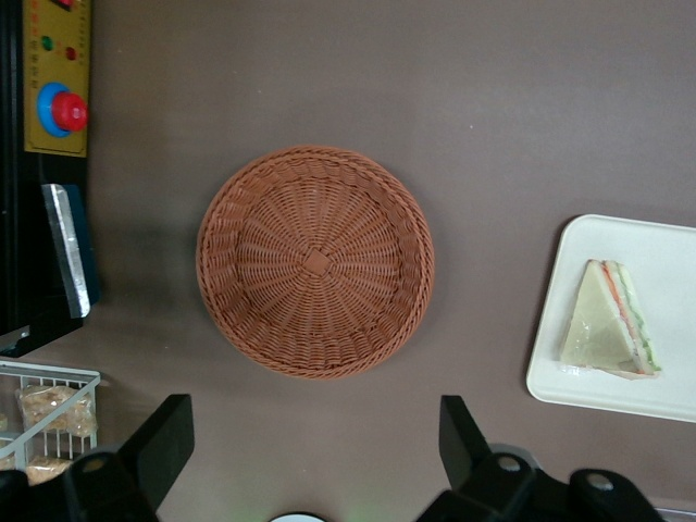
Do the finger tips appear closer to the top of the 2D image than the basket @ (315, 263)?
no

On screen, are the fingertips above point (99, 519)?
yes

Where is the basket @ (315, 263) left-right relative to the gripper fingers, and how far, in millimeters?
32 millimeters left

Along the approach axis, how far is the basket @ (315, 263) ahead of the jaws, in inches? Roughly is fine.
16 inches

